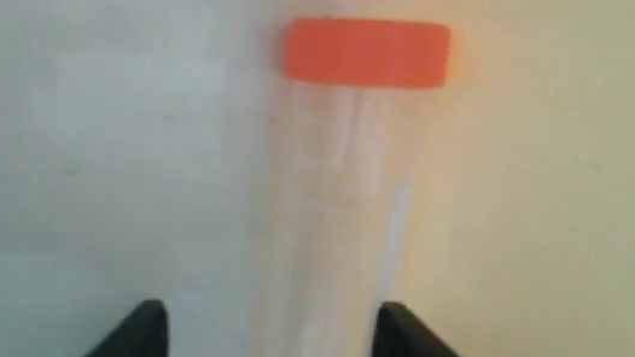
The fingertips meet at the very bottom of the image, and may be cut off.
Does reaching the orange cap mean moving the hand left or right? The answer is right.
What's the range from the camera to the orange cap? 11.4 centimetres, roughly.
